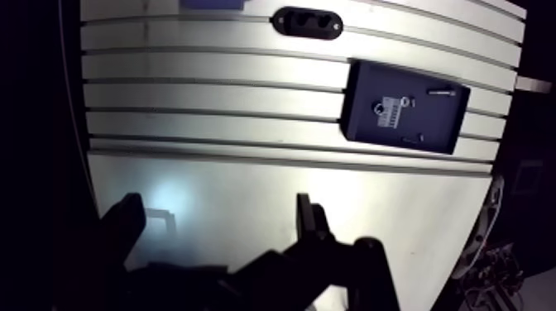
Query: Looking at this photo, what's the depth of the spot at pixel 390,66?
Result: 45.4 cm
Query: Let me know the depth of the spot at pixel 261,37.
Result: 44.6 cm
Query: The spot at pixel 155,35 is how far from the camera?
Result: 43.6 cm
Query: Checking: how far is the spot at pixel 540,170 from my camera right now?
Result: 170.5 cm
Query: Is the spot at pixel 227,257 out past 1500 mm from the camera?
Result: no
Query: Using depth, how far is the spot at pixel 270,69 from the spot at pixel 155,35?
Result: 18.8 cm
